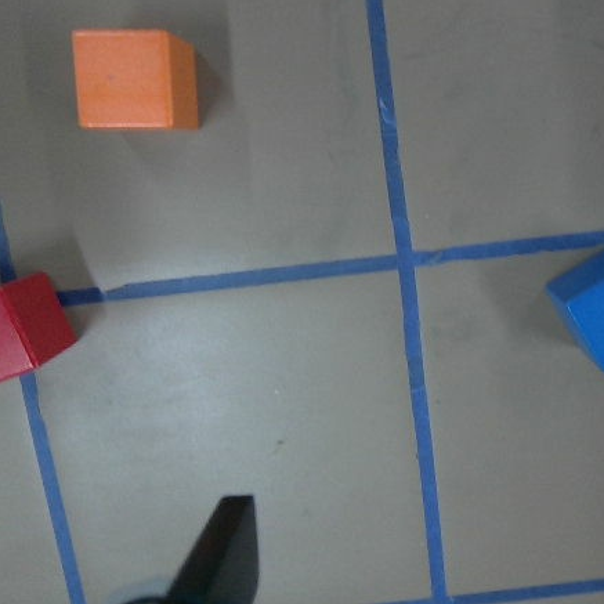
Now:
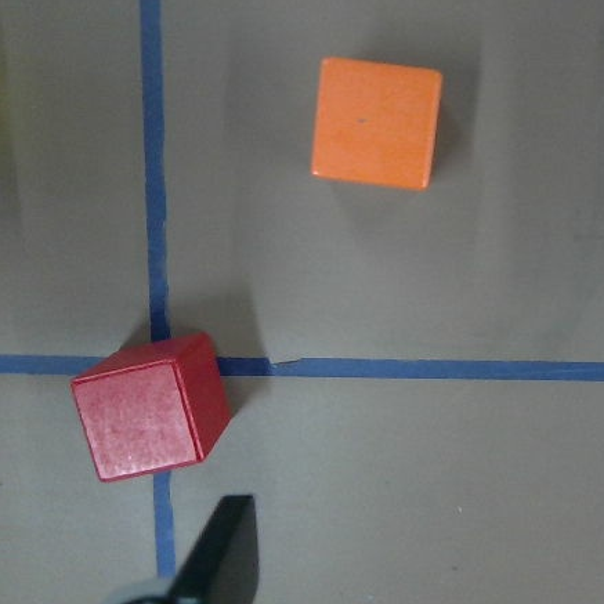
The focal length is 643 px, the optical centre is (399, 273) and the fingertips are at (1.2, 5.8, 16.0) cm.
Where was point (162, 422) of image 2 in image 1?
[3, 340]
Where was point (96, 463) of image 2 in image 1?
out of view
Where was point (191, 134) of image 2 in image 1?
[4, 108]
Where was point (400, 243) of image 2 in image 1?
[188, 178]
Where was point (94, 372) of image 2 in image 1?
out of view
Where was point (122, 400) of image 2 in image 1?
out of view
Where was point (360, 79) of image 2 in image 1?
[103, 44]
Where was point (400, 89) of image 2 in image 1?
[136, 48]
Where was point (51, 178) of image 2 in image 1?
out of view
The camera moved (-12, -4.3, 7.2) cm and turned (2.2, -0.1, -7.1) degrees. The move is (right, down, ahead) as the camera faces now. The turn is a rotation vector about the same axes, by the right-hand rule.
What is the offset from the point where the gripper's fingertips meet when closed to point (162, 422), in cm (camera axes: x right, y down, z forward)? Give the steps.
Same point in image 1: (3, 340)
Lens distortion: small
With the camera's turn undone = (3, 340) rotated by (-2.2, 0.1, 7.1) degrees = (-4, 315)
Disparity in x = -4 − 162 = -166 px
Pixels from centre = -4 − 399 = -403 px
Depth = (focal length × move right − pixels from centre × move ahead) / disparity = (643 × (-12) − (-403) × 7.2) / (-166) = (-7716 − (-2901.6)) / (-166) = -4814.4 / (-166) = 29.0 cm
Right of the camera = (x − centre x) × depth / focal length = (162 − 399) × 29.0 / 643 = -10.7 cm
Down from the camera = (y − centre y) × depth / focal length = (422 − 273) × 29.0 / 643 = 6.7 cm
From the fingertips = (right, down, depth) − fingertips = (-10.7, 6.7, 29.0) − (1.2, 5.8, 16.0) = (-11.9, 0.9, 13.0) cm
If I closed now, would that point be between the fingertips? no
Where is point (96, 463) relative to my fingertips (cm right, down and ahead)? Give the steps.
Same point in image 1: out of view, so can't triangulate
Depth ≈ 28.2 cm
Right of the camera = (x − centre x) × depth / focal length = (96 − 399) × 28.2 / 643 = -13.3 cm
Down from the camera = (y − centre y) × depth / focal length = (463 − 273) × 28.2 / 643 = 8.3 cm
From the fingertips = (right, down, depth) − fingertips = (-13.3, 8.3, 28.2) − (1.2, 5.8, 16.0) = (-14.5, 2.5, 12.2) cm
If I closed now, would that point be between the fingertips? no
